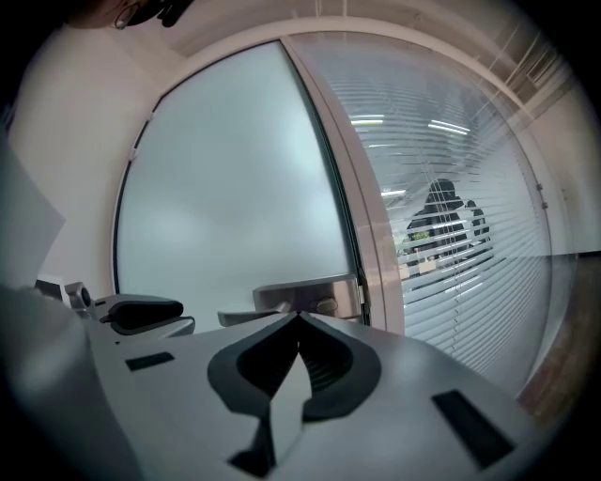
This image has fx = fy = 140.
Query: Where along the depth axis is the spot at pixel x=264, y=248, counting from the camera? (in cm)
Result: About 24.2 centimetres from the camera.
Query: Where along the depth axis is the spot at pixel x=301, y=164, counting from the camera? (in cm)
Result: About 25.2 centimetres from the camera.
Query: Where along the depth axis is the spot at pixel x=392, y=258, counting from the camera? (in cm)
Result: About 19.1 centimetres from the camera.
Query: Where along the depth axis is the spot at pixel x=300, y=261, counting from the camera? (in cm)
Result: About 23.4 centimetres from the camera.
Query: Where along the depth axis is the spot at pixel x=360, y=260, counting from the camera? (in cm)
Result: About 21.1 centimetres from the camera.
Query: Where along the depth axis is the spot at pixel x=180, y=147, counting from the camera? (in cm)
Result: About 30.1 centimetres from the camera.
